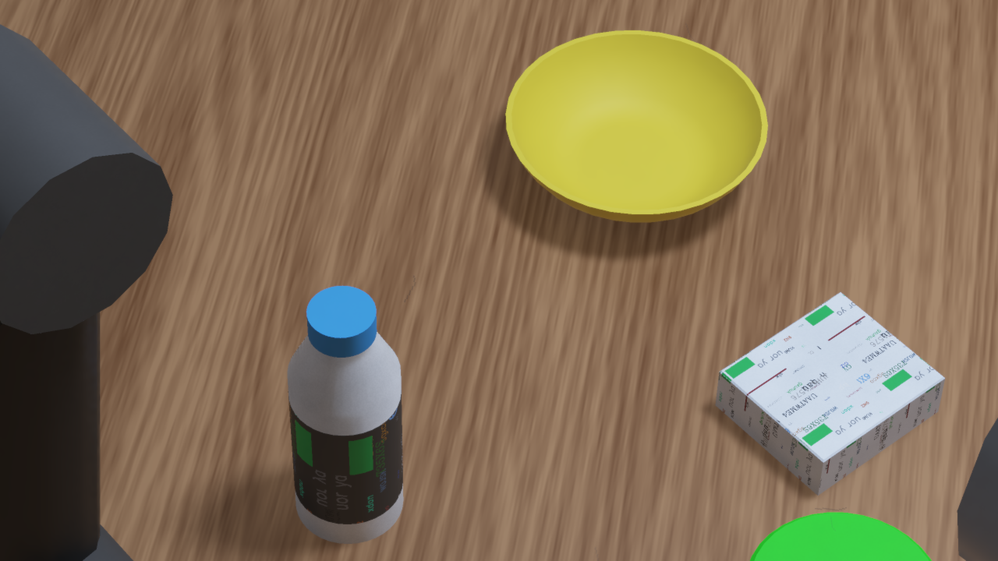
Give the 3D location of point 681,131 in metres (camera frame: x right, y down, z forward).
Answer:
(0.096, -0.078, 1.438)

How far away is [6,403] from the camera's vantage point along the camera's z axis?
99.0 cm

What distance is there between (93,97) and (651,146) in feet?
0.975

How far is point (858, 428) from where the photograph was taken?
1.276 meters

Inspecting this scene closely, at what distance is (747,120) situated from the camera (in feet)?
4.644

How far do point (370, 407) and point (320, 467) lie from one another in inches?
1.83

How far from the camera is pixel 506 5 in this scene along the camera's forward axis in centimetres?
150.8

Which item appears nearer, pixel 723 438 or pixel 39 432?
pixel 39 432

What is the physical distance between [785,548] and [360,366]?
202 mm

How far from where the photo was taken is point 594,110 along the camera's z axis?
1.445 metres

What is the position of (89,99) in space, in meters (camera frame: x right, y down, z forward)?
(-0.143, -0.063, 0.954)

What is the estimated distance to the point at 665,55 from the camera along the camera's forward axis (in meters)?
1.446

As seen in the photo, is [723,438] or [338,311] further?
[723,438]

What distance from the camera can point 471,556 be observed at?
1.256m

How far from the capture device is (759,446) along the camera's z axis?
51.27 inches

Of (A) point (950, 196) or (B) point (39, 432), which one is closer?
(B) point (39, 432)

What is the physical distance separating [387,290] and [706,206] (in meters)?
0.165
